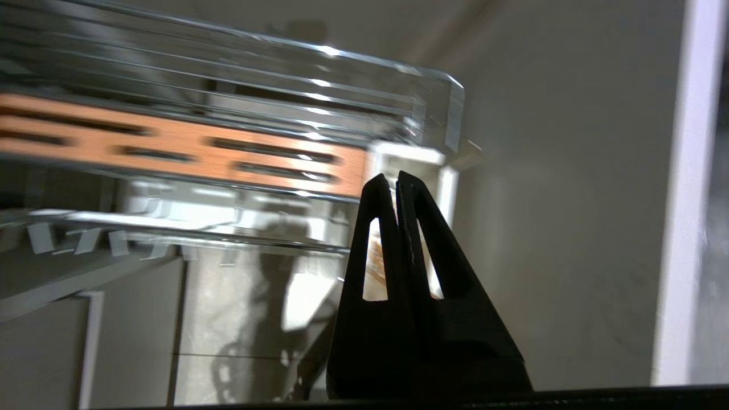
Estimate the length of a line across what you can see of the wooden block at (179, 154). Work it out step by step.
Physical size ≈ 4.7 cm
Endpoints: (177, 175), (183, 122)
Size in pixels = √((183 - 177)² + (175 - 122)²) = 53 px
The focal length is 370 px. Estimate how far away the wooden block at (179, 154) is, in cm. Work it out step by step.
Depth = focal length × physical size / size in pixels = 370 × 4.7 / 53 = 32.8 cm
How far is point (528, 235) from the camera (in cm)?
25.5
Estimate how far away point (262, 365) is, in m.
0.909
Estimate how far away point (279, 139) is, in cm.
32.5
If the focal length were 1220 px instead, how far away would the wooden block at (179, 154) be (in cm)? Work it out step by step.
Depth = focal length × physical size / size in pixels = 1220 × 4.7 / 53 = 108.2 cm
